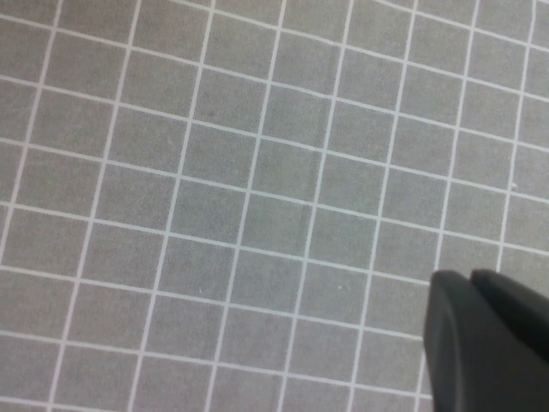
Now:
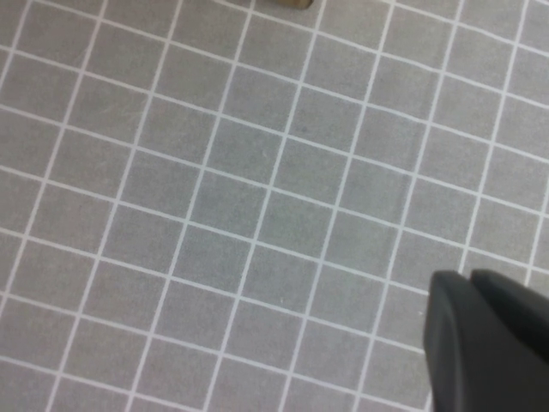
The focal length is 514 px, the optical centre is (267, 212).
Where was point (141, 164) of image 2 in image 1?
[36, 162]
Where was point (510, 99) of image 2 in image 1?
[412, 68]
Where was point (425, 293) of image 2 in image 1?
[344, 267]
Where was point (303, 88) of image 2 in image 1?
[204, 70]
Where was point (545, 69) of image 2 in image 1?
[444, 36]
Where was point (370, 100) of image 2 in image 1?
[274, 79]
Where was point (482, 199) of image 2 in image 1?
[390, 169]
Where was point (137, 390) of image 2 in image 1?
[55, 401]
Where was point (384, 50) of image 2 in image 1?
[284, 25]
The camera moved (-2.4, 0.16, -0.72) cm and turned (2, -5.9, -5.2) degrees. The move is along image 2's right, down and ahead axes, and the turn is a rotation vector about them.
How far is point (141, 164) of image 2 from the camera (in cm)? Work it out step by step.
In image 1: (36, 162)
Lens distortion: small
Without the rotation = (36, 162) rotated by (-2, 5.9, 5.2) degrees = (102, 164)
Disparity in x = 102 - 141 = -39 px
Pixels from centre = 102 - 267 = -165 px
Depth = (focal length * move right - pixels from centre * move ahead) / disparity = (514 * (-2.4) - (-165) * (-0.72)) / (-39) = (-1233.6 - 118.8) / (-39) = -1352.4 / (-39) = 34.7 cm
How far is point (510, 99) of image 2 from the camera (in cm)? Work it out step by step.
In image 1: (412, 68)
Lens distortion: small
Without the rotation = (412, 68) rotated by (-2, 5.9, 5.2) degrees = (482, 99)
Disparity in x = 482 - 510 = -28 px
Pixels from centre = 482 - 267 = 215 px
Depth = (focal length * move right - pixels from centre * move ahead) / disparity = (514 * (-2.4) - 215 * (-0.72)) / (-28) = (-1233.6 - (-154.8)) / (-28) = -1078.8 / (-28) = 38.5 cm
